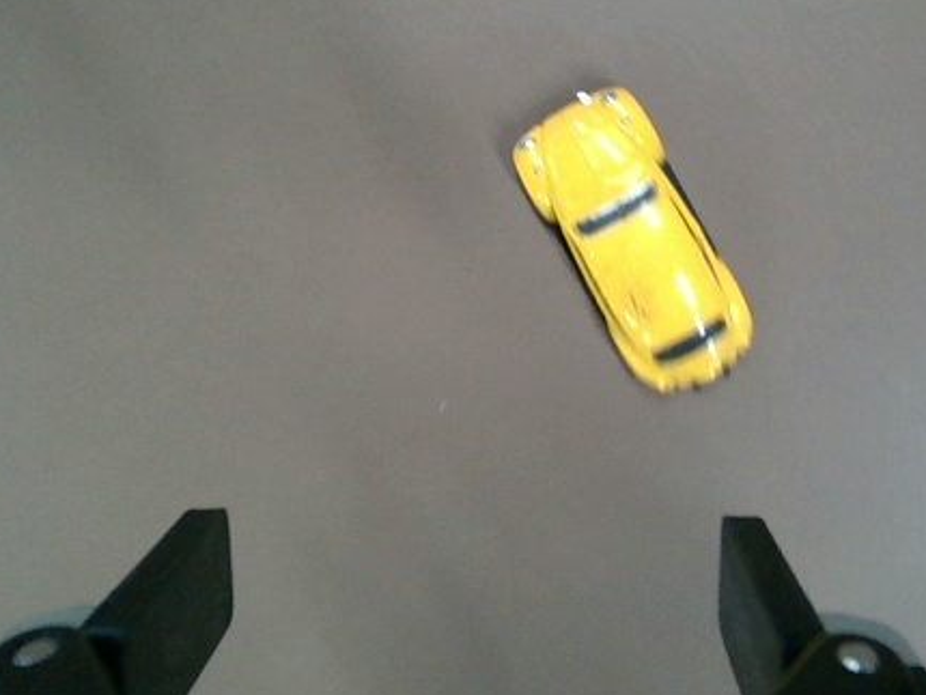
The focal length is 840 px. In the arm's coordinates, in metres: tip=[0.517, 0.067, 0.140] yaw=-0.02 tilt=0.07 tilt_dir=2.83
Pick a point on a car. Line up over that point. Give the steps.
Car: at (629, 239)
Where the gripper would land: (529, 359)
Offset right in the image ≈ 0.034 m
Offset up in the image ≈ 0.046 m
Image right, in the arm's axes = (cos(yaw), sin(yaw)) = (cos(-0.02), sin(-0.02)) = (1.000, -0.020)
Image up, in the arm's axes = (-sin(yaw), cos(yaw)) = (0.020, 1.000)
Move = offset right · image right + offset up · image up = 0.034 · (1.000, -0.020) + 0.046 · (0.020, 1.000) = (0.035, 0.045) m
Goal = tip + move = (0.517, 0.067) + (0.035, 0.045) = (0.552, 0.112) m
Distance to move = √(0.035² + 0.045²) = 0.057 m
Lined up already (within 0.02 m)? 0.057 ≥ 0.02, so no
